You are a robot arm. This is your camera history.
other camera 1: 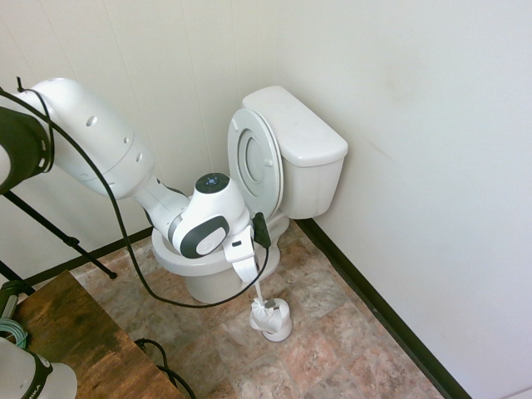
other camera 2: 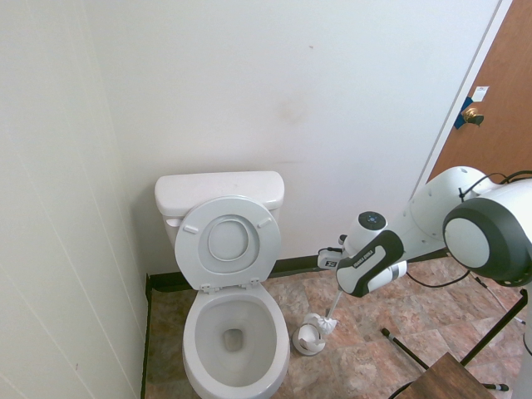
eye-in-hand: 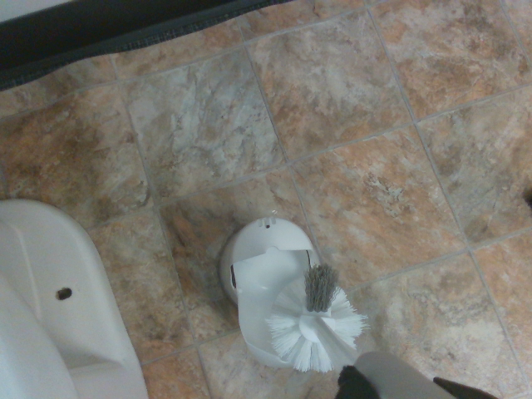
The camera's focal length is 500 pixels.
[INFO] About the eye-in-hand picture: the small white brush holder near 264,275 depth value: 59.1 cm.
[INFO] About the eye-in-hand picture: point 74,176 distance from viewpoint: 73.3 cm.
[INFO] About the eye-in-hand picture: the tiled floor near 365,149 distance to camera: 74.3 cm.
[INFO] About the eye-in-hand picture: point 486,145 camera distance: 74.7 cm.
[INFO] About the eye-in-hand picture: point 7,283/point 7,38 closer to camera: Point 7,283.
